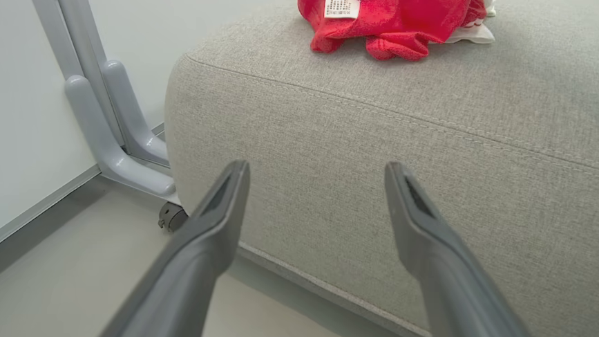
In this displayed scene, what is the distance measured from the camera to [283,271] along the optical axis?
0.423 m

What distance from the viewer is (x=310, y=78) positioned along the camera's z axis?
297 mm

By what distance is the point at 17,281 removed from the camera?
1.658ft

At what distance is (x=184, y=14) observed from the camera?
2.227 ft

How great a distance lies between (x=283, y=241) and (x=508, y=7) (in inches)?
14.29

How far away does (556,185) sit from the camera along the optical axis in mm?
223

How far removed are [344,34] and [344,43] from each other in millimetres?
25

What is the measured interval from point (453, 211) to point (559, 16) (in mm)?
274

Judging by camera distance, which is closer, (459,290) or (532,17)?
(459,290)

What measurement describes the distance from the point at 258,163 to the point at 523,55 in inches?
9.94

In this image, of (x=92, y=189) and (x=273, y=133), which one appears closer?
(x=273, y=133)

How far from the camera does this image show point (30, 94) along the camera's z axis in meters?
0.470

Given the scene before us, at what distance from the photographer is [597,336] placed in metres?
0.244

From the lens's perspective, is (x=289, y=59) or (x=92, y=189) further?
(x=92, y=189)

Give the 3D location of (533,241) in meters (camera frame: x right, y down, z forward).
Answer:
(0.165, 0.051, 0.233)

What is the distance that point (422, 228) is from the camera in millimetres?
79

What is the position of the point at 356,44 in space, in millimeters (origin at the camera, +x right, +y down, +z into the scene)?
(52, -114, 306)
